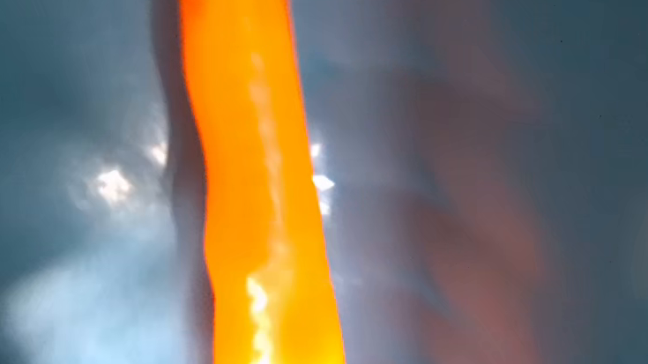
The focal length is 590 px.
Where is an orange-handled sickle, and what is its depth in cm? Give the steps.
Location: (249, 110)
Endpoints: (204, 217), (320, 206)
Apparent span = sqrt((320 - 204)**2 + (217 - 206)**2) = 117 px
Physical span ~ 1.9 cm
Distance = focal length * physical span / apparent span = 590 * 1.9 / 117 = 9.6 cm
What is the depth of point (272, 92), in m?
0.089
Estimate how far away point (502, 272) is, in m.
0.097
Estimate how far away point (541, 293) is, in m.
0.090
